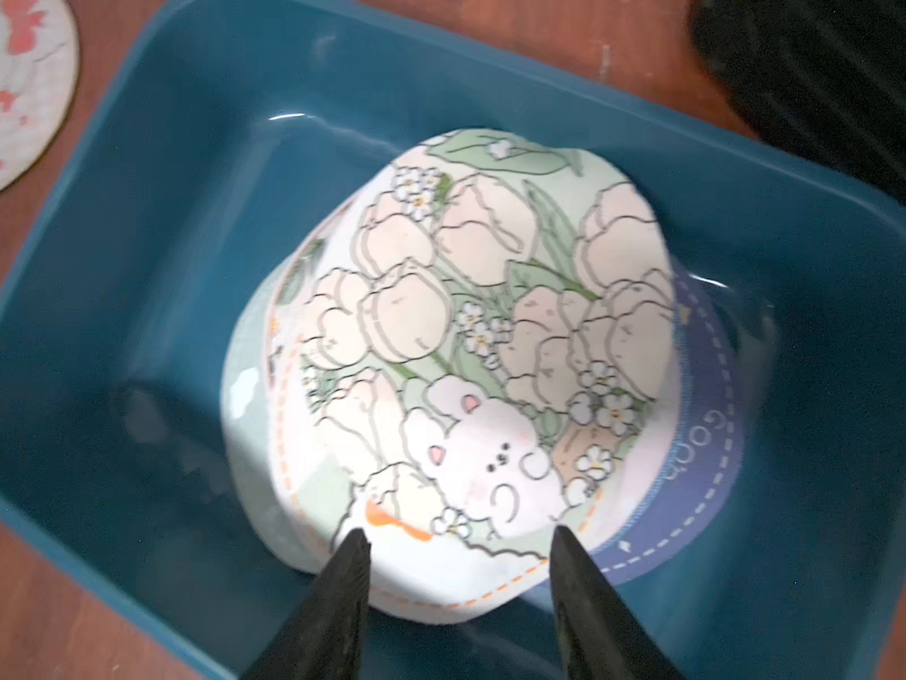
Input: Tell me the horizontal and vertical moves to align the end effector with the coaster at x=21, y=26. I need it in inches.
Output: Left: 12.3 inches, up: 5.9 inches
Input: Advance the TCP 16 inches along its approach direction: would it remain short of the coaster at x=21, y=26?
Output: No
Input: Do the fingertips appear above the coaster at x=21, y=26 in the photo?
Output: No
